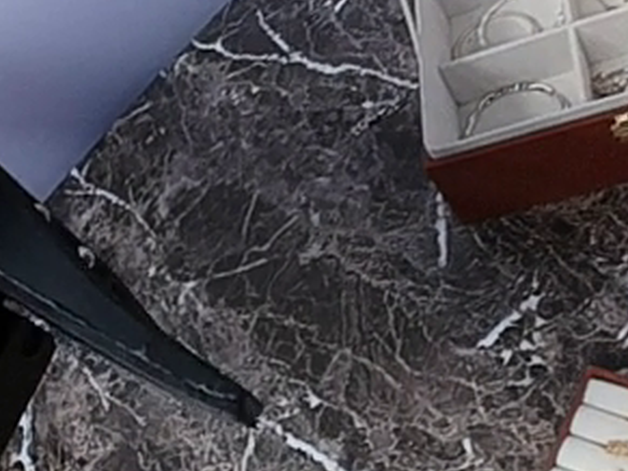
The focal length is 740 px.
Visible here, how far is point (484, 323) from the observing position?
14.62 inches

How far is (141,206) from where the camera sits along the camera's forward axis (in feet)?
1.856

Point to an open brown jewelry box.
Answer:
[609,7]

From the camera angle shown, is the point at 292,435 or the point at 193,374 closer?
the point at 193,374

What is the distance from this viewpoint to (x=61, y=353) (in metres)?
0.528

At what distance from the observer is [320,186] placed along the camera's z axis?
1.570ft

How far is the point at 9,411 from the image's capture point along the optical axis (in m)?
0.179

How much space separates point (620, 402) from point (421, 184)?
18.8 centimetres

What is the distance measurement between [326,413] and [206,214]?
0.191 metres

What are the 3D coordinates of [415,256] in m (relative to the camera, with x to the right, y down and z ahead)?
(0.057, 0.012, 0.414)

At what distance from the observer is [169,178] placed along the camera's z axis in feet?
1.856

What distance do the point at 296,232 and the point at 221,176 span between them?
0.316 ft

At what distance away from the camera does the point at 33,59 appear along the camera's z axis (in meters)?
0.624

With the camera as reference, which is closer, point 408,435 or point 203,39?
point 408,435

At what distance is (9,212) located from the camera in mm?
139

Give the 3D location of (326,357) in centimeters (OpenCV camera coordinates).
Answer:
(0.7, 6.8, 41.0)

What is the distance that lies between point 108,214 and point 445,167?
0.318 metres

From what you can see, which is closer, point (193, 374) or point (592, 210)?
point (193, 374)
